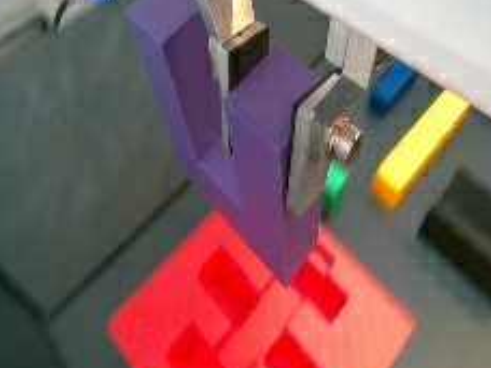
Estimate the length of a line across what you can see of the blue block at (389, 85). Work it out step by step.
Real size ≈ 3.8 cm
Opposite edges: (382, 80), (402, 96)
Apparent size = √((402 - 382)² + (96 - 80)²) = 26 px
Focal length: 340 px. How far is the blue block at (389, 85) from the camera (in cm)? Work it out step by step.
Depth = focal length · real size / apparent size = 340 · 3.8 / 26 = 49.7 cm
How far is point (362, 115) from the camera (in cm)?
54.7
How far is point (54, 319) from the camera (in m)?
0.420
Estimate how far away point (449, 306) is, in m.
0.412
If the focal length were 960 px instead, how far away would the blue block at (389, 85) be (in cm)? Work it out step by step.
Depth = focal length · real size / apparent size = 960 · 3.8 / 26 = 140.3 cm
